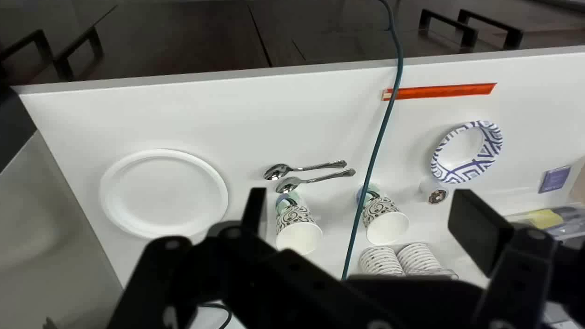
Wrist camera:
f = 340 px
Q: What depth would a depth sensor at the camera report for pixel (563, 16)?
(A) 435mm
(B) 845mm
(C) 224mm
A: B
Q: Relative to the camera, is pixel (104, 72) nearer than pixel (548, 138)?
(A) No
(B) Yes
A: B
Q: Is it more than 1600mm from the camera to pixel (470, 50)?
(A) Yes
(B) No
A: B
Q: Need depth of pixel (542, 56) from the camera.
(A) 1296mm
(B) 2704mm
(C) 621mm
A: C
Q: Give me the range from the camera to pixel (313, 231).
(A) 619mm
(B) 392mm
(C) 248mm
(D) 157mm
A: A
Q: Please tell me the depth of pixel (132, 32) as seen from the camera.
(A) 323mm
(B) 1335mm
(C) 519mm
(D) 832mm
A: D
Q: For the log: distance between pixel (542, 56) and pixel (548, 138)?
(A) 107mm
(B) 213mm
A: B
